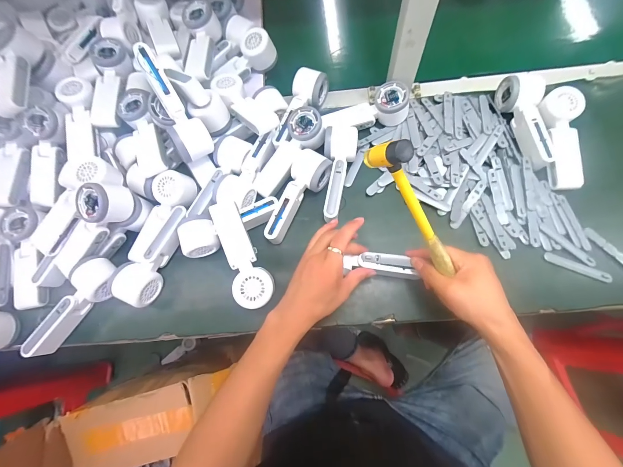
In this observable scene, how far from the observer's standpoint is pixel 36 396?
799 mm

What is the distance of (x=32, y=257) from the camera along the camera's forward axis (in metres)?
0.475

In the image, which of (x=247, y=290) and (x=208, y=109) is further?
(x=208, y=109)

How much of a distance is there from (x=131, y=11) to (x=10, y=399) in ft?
3.144

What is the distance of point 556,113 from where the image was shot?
47.0 cm

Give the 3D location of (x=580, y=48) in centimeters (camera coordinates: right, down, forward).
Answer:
(151.3, -104.4, 160.8)

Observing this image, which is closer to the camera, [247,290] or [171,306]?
[247,290]

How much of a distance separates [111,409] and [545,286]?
83.7cm

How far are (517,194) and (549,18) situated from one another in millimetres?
1318

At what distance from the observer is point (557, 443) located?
304 mm

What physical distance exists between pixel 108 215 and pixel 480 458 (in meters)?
0.724

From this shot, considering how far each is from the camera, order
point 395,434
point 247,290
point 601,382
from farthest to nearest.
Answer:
1. point 601,382
2. point 395,434
3. point 247,290

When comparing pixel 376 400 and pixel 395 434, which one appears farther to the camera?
pixel 376 400

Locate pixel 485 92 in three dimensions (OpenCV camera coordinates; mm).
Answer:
(323, -263, 530)

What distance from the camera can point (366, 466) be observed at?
1.227ft

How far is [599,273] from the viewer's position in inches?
16.89

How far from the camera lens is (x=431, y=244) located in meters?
0.347

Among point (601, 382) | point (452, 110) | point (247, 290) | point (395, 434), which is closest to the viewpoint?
point (247, 290)

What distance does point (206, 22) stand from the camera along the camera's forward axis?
20.68 inches

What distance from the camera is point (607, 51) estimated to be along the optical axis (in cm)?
151.9

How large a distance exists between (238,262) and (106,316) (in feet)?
0.804

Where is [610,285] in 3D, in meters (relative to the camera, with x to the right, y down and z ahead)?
(0.442, 0.077, 0.422)

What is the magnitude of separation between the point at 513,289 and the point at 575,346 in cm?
89.8
